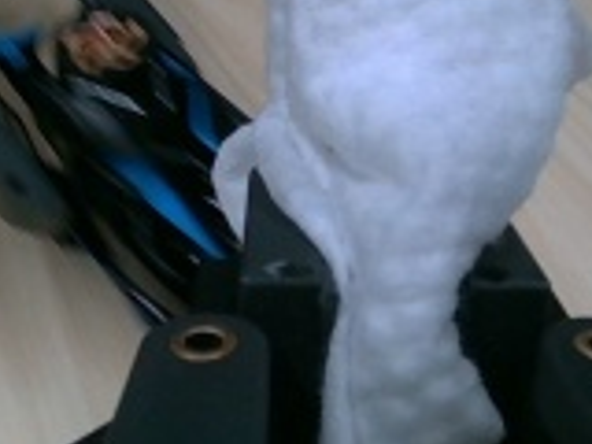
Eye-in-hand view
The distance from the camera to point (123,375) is 191 mm.
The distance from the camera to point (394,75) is 85 mm.
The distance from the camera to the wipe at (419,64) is 84 mm.
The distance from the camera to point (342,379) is 81 mm.
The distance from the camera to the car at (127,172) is 158 mm.
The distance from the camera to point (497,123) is 82 mm.
